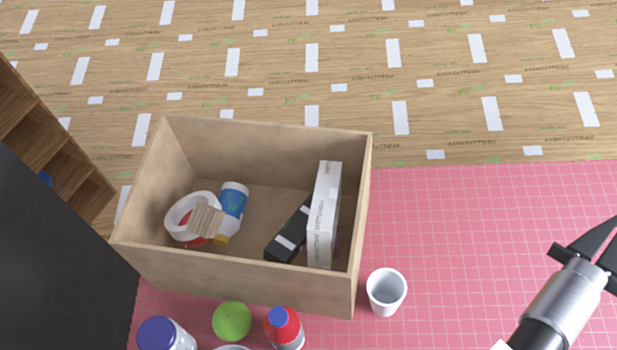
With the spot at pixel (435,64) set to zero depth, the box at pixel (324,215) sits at -142.5 cm.
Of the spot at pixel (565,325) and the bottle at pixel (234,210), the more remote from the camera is the bottle at pixel (234,210).
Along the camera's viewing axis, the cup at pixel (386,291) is 90.1 cm out.
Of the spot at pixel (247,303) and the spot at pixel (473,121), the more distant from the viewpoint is the spot at pixel (473,121).
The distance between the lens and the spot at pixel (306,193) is 103.4 cm.
